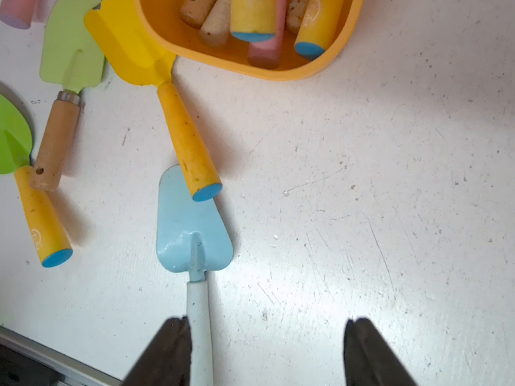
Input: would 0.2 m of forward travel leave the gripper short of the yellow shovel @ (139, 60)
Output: yes
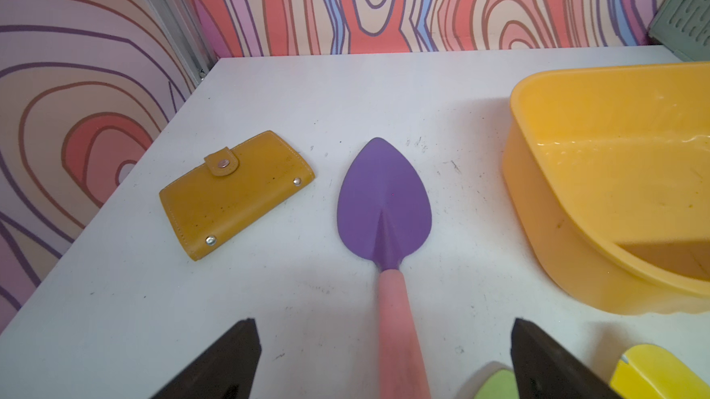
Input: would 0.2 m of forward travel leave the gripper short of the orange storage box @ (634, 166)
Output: no
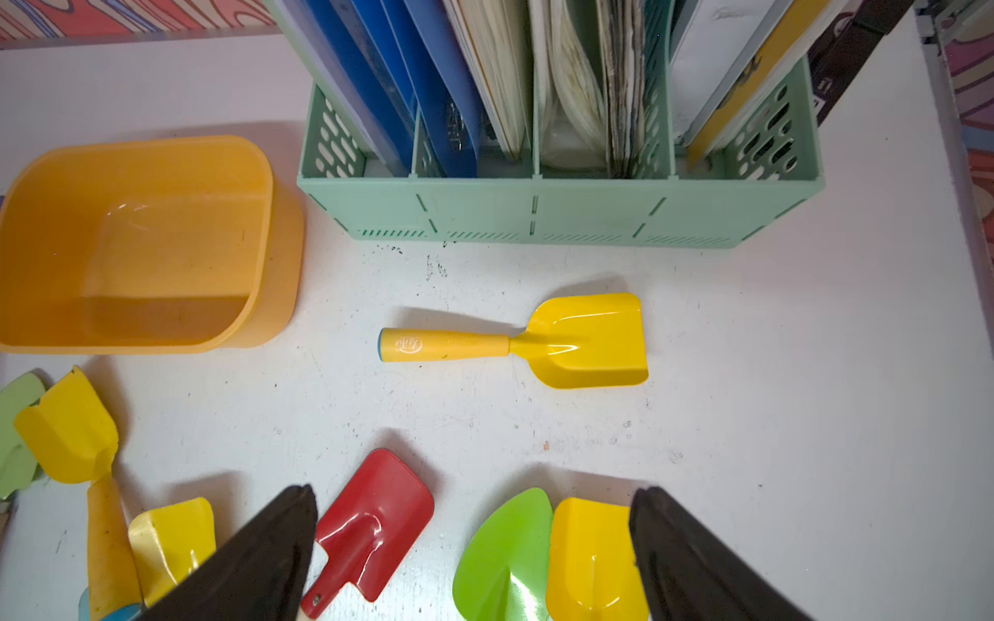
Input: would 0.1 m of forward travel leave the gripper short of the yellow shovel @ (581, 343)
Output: yes
